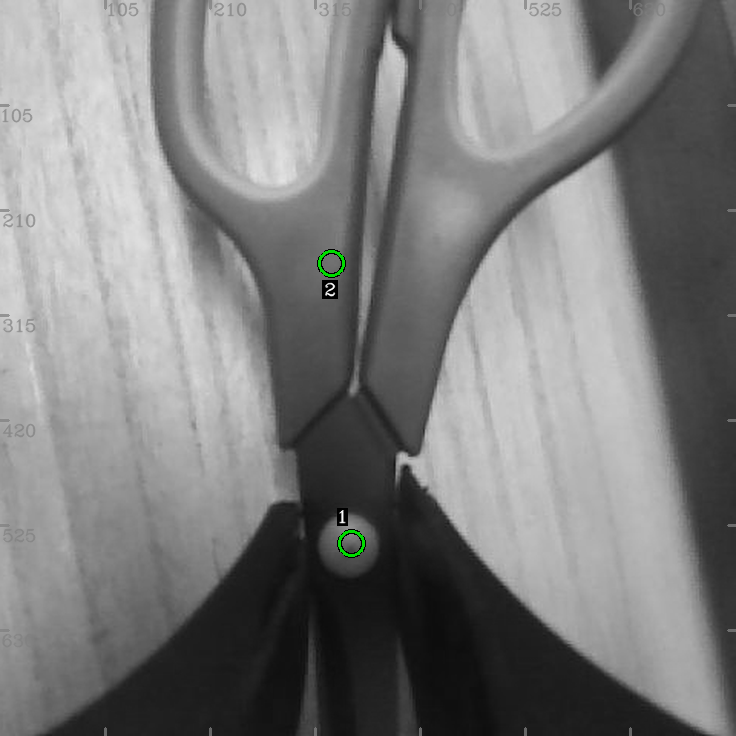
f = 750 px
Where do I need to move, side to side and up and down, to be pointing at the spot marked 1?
left: 0.2 centimeters, then up: 0.8 centimeters
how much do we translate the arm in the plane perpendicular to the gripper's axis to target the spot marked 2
left: 0.4 centimeters, then up: 4.5 centimeters
